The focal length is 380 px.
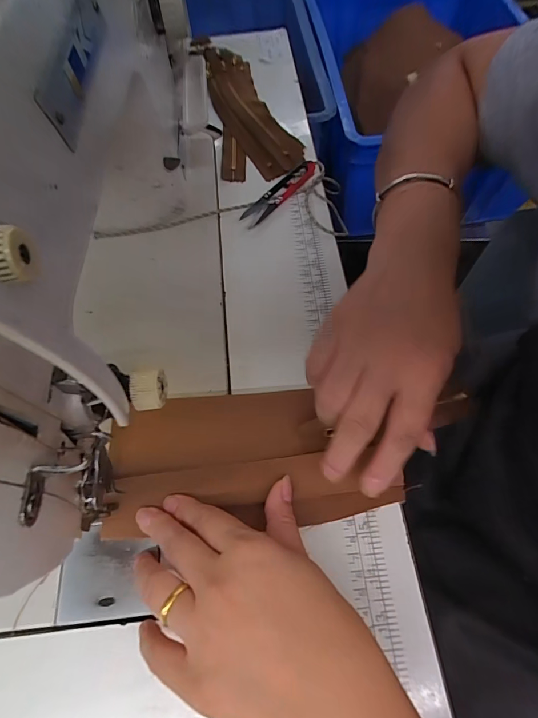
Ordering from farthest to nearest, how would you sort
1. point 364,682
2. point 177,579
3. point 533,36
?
1. point 533,36
2. point 177,579
3. point 364,682

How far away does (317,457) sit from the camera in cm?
27.0

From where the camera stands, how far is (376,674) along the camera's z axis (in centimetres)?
17.4

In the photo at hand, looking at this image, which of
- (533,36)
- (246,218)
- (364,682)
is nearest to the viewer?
(364,682)

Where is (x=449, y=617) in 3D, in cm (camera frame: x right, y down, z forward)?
(15.7, 22.6, 33.0)

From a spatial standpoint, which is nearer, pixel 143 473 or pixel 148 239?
pixel 143 473

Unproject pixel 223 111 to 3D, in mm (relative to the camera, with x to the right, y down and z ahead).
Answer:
(-55, -295, 451)

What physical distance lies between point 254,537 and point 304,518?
0.197 ft

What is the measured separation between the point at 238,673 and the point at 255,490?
10.7cm

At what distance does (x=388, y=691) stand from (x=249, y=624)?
6.7 centimetres

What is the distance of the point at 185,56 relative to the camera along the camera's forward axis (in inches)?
14.40

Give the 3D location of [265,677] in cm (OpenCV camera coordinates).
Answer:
(-0.2, 14.4, 17.1)

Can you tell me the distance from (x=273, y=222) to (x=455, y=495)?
34.4 centimetres

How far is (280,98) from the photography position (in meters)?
0.616

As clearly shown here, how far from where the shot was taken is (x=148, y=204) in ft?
1.175

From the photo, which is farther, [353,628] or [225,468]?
[225,468]

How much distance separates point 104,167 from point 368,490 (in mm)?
321

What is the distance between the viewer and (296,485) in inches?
10.44

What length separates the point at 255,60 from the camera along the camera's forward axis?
0.501 m

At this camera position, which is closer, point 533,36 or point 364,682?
point 364,682

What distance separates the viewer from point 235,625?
180 millimetres

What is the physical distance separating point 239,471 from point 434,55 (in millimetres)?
927

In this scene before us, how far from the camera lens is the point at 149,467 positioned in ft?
0.900
